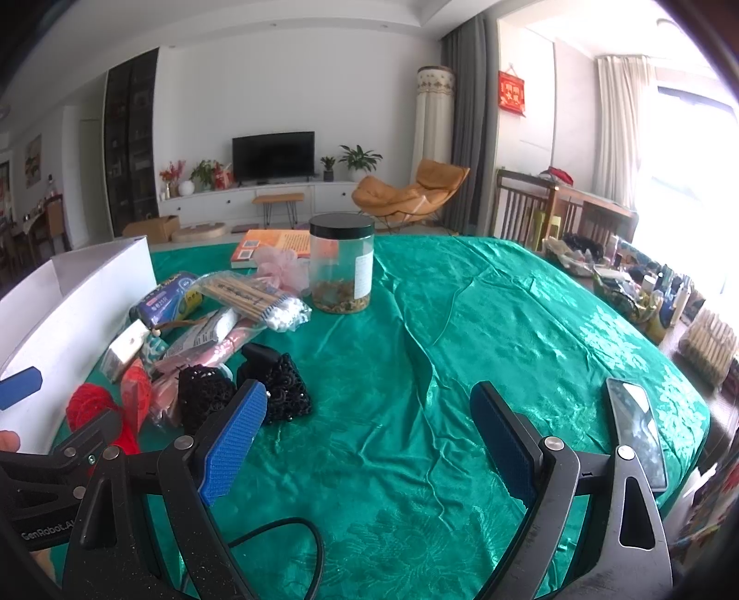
> How far would I have to move to get from the spot at (440, 173) to the spot at (429, 544) in a straight line? (in metres) Leave out the unit.
2.46
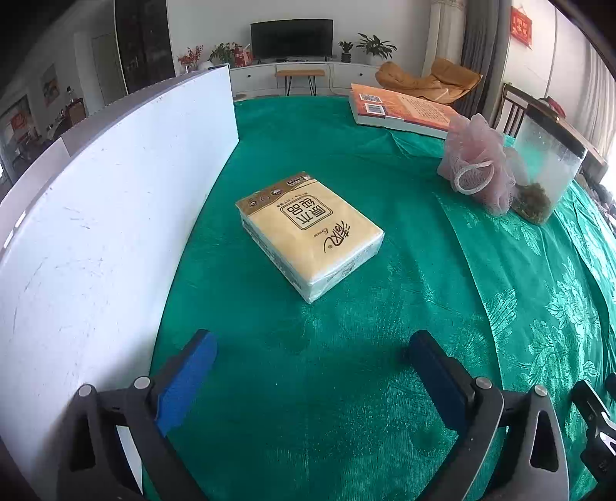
> How far would I have to move to get from the spot at (471, 293) to the spot at (397, 189) in a straight line? (in metres) Leave out the unit.
0.11
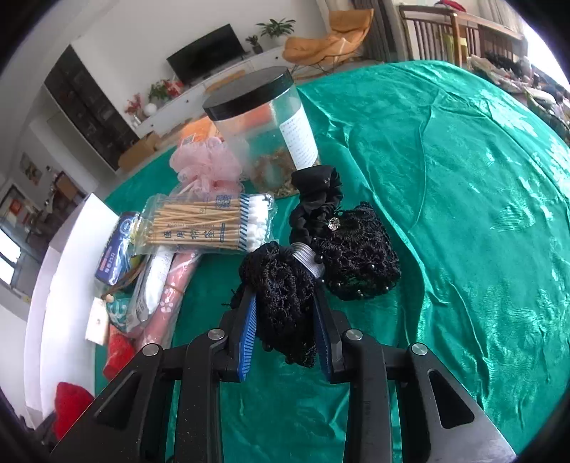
> How far would I have to move to get from the spot at (332, 92) to the spot at (419, 98) in a straight line? (in metres) Leave out the unit.
0.17
